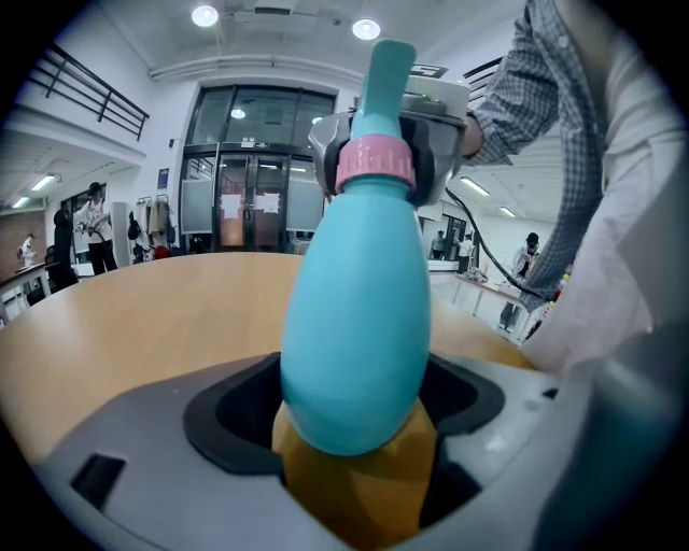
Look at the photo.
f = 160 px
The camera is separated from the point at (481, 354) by 16 centimeters.
